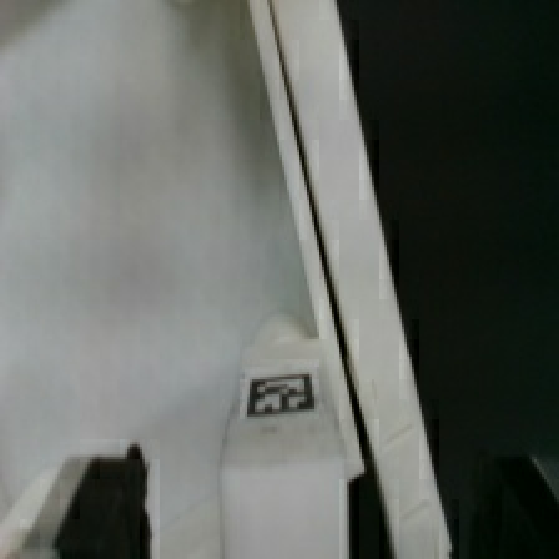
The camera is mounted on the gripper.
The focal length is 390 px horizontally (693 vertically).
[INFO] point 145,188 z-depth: 17.2 cm
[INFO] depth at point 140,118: 16.9 cm
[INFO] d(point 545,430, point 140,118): 20.0 cm
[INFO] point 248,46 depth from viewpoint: 16.6 cm
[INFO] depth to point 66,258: 17.5 cm
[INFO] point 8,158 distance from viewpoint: 17.0 cm
